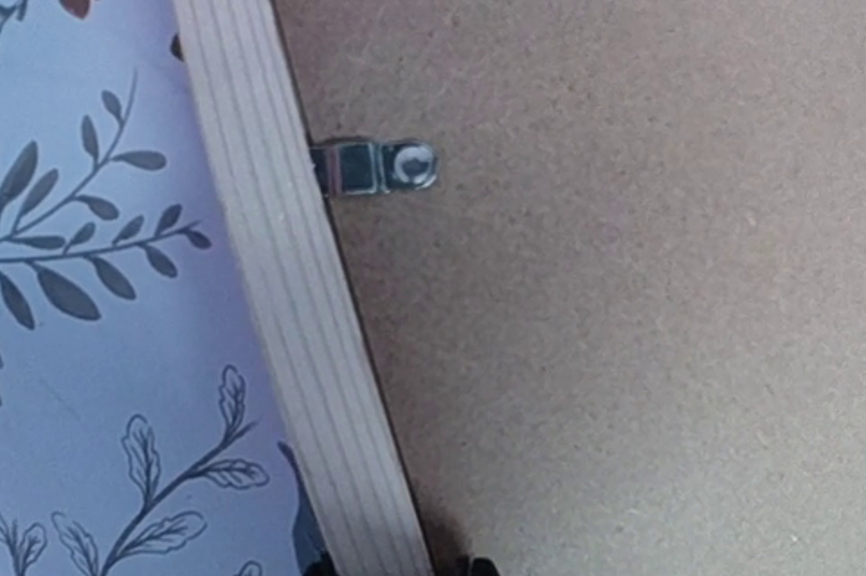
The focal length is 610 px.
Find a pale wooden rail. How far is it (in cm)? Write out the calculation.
Position in the image: (261, 213)
Edge pixels: (249, 298), (344, 272)
Apparent span = √((344 − 249)² + (298 − 272)²) = 98 px
True span ≈ 1.4 cm
Distance = focal length × true span ÷ apparent span = 610 × 1.4 ÷ 98 = 8.7 cm
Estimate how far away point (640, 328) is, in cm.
10.2
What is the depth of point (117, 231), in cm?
9.8
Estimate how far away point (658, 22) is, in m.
0.102
